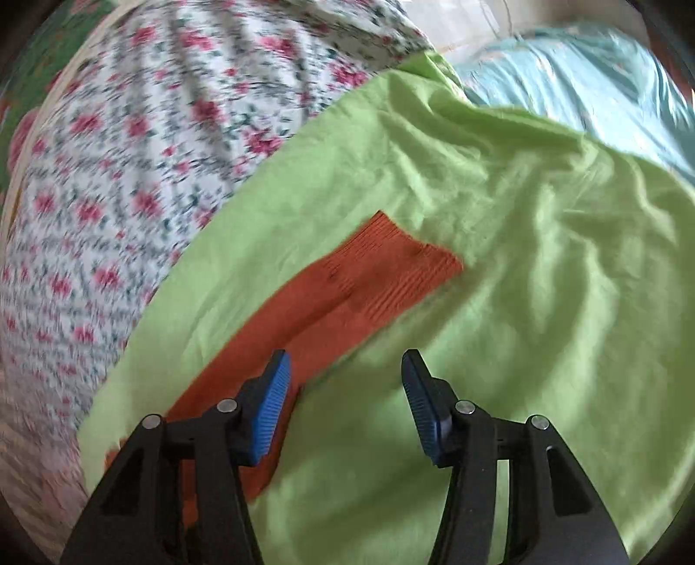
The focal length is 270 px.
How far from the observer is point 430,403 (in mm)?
77

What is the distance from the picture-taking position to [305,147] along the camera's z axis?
304 mm

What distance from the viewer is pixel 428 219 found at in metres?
0.21

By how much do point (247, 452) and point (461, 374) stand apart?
0.12 m

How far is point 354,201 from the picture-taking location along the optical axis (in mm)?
253

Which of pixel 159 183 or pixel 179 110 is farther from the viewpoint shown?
pixel 159 183

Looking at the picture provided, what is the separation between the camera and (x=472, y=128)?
230mm

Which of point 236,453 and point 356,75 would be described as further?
point 356,75

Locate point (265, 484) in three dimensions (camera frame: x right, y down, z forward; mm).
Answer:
(-57, 142, 150)

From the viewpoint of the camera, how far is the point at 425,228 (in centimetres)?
20.7

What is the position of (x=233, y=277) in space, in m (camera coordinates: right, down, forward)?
(-0.129, -0.012, 0.293)

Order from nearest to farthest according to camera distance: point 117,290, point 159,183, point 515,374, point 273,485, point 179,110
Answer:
point 515,374
point 273,485
point 179,110
point 159,183
point 117,290

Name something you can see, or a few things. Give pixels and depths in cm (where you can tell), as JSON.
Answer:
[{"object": "light blue cloth", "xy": [608, 87]}, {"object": "green sheet", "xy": [542, 304], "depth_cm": 12.5}]

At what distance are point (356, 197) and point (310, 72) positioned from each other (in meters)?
0.20

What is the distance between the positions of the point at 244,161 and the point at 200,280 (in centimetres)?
16.5

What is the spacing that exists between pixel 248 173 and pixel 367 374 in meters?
0.29

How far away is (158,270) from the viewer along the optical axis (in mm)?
330

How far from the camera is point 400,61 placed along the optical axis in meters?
0.25
